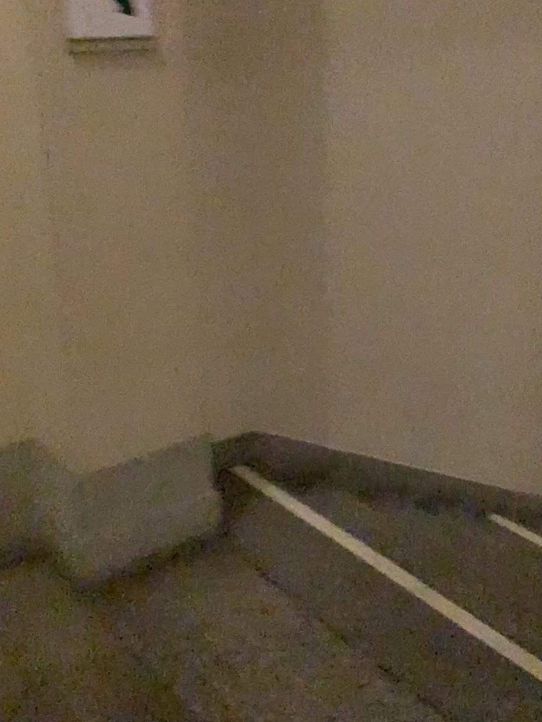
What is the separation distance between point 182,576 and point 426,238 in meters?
1.56

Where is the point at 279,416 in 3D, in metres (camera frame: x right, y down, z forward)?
(0.03, 0.19, 3.29)

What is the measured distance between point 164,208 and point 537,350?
7.19 feet

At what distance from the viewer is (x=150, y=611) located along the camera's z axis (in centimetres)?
245

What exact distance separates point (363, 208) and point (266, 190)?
0.42 metres

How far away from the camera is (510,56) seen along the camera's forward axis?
344cm

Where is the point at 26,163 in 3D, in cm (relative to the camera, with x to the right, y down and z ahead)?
(-58, -47, 227)

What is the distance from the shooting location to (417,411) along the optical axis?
3.68m

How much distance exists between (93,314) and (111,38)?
649 mm

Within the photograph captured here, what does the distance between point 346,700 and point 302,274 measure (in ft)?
4.80

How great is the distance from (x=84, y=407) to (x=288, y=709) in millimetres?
860

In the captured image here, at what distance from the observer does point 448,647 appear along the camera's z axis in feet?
7.50

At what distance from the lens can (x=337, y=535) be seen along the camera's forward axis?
8.91 ft

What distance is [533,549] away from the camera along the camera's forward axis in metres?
3.48

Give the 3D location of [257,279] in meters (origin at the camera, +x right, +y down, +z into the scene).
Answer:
(-0.04, -0.27, 3.07)

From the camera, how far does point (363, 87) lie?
3.09 metres

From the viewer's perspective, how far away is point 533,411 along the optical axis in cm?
411

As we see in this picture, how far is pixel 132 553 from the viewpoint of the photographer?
260 cm
